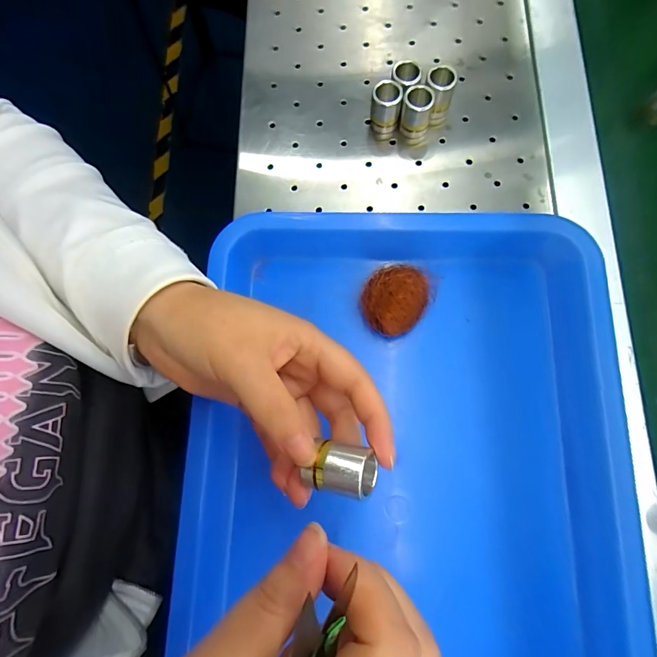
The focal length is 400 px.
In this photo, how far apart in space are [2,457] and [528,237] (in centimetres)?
31.6

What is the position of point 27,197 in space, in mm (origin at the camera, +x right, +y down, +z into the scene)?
(-174, -76, 228)

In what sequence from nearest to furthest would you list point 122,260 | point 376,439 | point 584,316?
1. point 376,439
2. point 122,260
3. point 584,316

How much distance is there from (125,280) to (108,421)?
4.39 inches

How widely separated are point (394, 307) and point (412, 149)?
0.493 ft

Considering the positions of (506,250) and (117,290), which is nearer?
(117,290)

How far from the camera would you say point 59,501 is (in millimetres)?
206

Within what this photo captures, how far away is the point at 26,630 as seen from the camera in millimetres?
191

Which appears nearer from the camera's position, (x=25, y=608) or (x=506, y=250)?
(x=25, y=608)

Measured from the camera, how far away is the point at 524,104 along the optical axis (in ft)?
1.040

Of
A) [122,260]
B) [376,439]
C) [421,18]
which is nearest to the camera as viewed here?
[376,439]

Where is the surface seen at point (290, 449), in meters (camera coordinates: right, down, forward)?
(-0.017, 0.053, 0.174)

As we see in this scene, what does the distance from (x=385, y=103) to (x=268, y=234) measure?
0.431ft

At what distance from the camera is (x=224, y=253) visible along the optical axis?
273 millimetres

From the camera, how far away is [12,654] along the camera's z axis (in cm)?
18.2

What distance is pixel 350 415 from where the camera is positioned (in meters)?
0.212

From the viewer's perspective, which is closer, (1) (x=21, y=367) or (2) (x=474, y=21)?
(1) (x=21, y=367)

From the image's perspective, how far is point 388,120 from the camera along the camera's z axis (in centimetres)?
30.4

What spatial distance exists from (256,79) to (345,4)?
4.24 inches

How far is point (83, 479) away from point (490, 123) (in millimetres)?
382

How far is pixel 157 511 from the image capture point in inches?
11.72

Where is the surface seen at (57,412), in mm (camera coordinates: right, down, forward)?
(-139, 43, 202)

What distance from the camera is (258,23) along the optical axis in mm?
331
